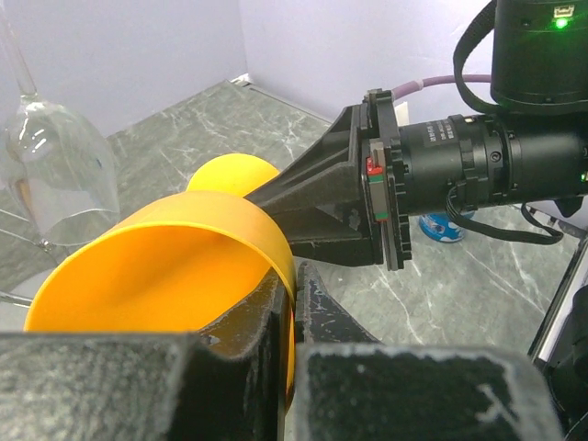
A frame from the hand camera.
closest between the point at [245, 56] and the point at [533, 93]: The point at [533, 93].
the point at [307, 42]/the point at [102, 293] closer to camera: The point at [102, 293].
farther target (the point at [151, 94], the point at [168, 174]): The point at [151, 94].
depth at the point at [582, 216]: 21.5 inches.
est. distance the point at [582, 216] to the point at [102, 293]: 24.7 inches.
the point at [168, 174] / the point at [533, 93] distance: 21.3 inches.
